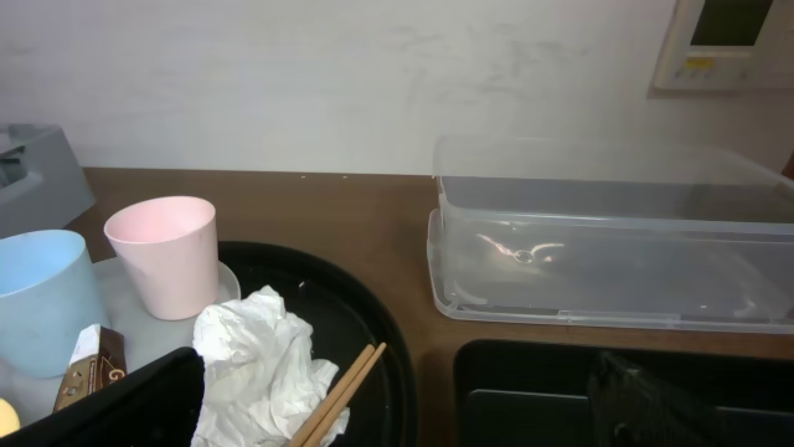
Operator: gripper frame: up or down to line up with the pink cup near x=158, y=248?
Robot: down
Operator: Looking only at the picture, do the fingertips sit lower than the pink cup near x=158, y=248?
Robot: yes
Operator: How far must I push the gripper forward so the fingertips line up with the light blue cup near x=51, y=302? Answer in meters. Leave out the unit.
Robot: 0.135
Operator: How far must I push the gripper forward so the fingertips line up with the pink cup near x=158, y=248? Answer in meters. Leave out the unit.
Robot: 0.178
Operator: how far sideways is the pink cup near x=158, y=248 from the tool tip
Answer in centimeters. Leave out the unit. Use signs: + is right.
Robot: -16.8
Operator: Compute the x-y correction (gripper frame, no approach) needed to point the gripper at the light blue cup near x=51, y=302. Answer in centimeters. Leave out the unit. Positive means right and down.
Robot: -21.7, 8.0
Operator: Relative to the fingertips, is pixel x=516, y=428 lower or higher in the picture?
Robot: lower
